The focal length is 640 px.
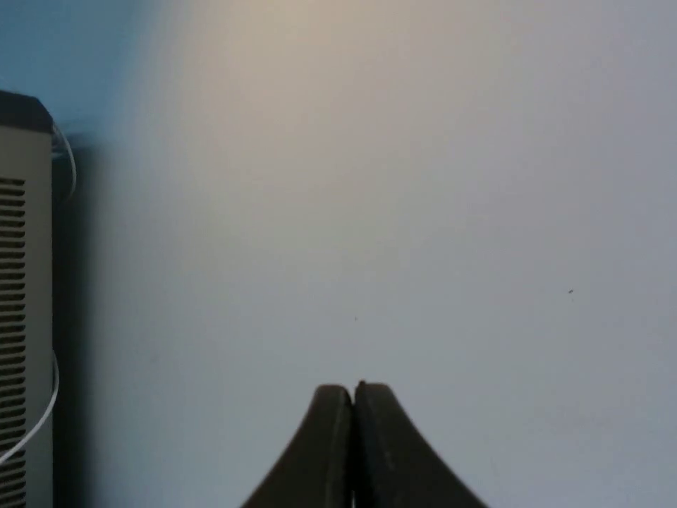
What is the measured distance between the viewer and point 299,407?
12.11 inches

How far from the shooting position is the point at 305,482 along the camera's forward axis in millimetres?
81

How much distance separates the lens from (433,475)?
0.081 m

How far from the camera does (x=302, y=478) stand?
82mm

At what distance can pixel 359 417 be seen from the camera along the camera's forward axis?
3.94 inches
